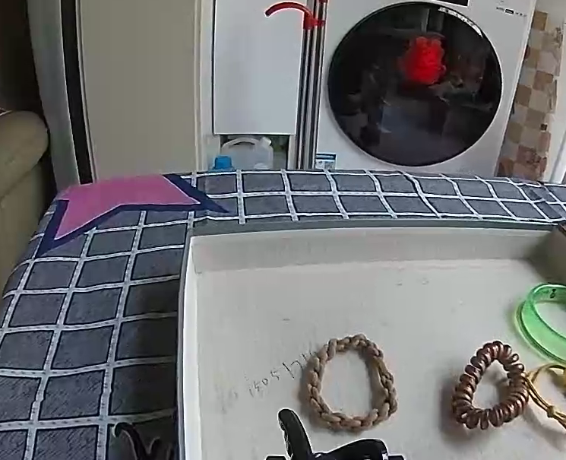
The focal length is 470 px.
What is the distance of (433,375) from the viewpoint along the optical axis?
23.7cm

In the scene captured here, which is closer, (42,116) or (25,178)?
(25,178)

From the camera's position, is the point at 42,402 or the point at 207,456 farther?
the point at 42,402

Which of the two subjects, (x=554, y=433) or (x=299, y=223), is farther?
(x=299, y=223)

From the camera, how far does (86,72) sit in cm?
92.7

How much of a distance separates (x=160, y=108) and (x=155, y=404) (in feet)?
2.83

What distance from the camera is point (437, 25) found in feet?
3.75

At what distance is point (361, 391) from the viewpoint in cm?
22.8

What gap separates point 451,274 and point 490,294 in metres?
0.03

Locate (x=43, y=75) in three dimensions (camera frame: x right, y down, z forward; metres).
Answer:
(-0.539, -0.379, 0.933)

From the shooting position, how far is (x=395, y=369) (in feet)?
0.79

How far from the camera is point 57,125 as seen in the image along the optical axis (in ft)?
3.26

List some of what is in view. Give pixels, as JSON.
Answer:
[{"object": "braided band", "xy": [347, 382]}, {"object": "tray", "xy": [194, 363]}]

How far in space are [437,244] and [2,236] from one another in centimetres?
77.4

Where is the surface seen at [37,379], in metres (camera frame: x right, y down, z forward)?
(-0.147, 0.078, 0.240)

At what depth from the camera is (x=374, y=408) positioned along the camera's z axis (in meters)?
0.22

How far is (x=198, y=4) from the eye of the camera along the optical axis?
87.7 cm

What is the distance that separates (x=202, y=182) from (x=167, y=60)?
1.996 feet
